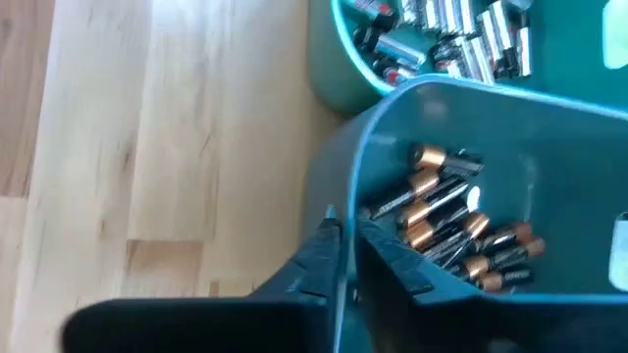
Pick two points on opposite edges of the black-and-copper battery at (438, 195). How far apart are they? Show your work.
Physical size ~ 5.3 cm
Edges: (397, 223), (462, 180)
Apparent size = sqrt((462 - 397)**2 + (223 - 180)**2) = 78 px
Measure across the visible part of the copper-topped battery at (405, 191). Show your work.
Physical size ~ 5.0 cm
Edges: (370, 215), (435, 173)
Apparent size = sqrt((435 - 370)**2 + (215 - 173)**2) = 77 px
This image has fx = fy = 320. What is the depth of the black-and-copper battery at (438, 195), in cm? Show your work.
Depth = focal length * physical size / apparent size = 320 * 5.3 / 78 = 21.7 cm
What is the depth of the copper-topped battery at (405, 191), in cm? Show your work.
Depth = focal length * physical size / apparent size = 320 * 5.0 / 77 = 20.8 cm
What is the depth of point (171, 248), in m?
0.17
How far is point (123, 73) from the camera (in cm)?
16.7
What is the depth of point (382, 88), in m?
0.13
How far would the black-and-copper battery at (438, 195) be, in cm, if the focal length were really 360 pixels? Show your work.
Depth = focal length * physical size / apparent size = 360 * 5.3 / 78 = 24.5 cm
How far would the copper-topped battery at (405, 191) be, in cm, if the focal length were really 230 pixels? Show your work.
Depth = focal length * physical size / apparent size = 230 * 5.0 / 77 = 14.9 cm
